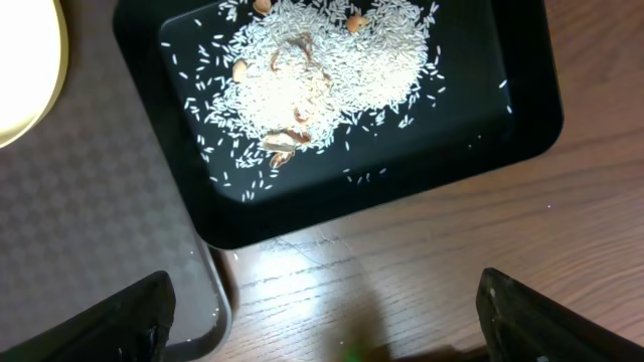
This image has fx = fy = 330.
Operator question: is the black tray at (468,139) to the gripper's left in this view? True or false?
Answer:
false
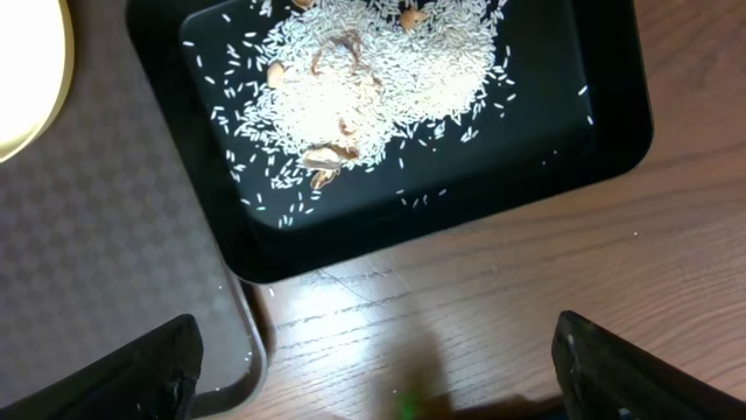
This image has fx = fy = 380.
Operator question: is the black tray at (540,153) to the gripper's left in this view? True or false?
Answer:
false
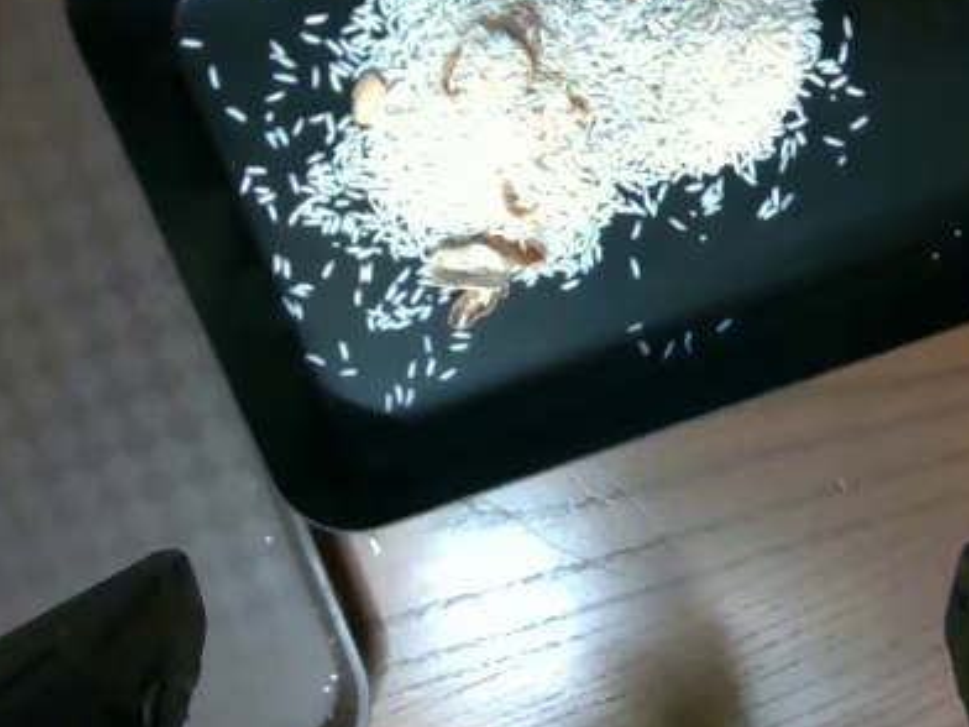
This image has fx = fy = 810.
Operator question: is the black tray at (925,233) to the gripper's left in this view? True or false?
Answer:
false
